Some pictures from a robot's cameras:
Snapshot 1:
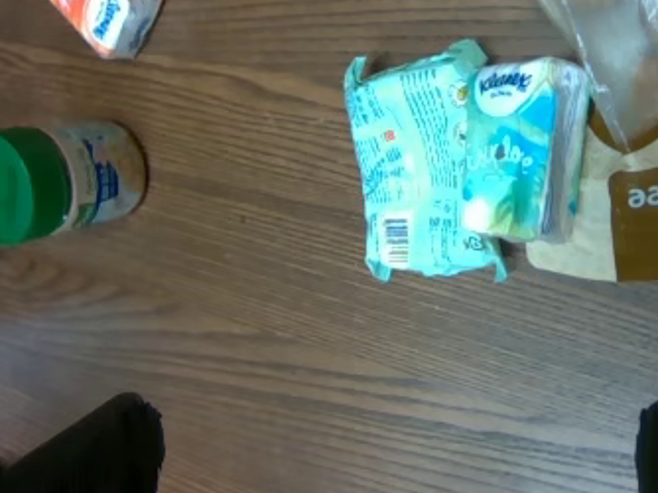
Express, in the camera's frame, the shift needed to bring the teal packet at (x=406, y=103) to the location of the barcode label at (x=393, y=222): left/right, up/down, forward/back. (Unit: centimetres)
left 0.7, down 5.7, forward 3.0

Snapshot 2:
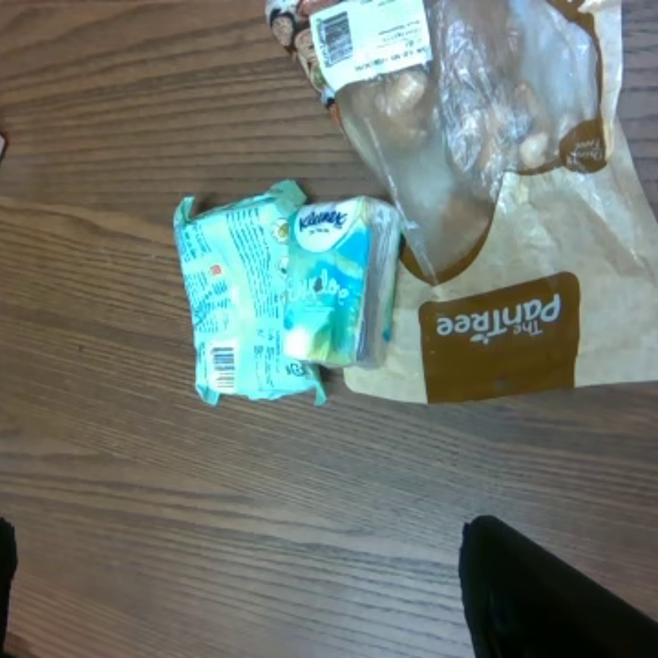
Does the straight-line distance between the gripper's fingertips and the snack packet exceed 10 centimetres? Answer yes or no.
Yes

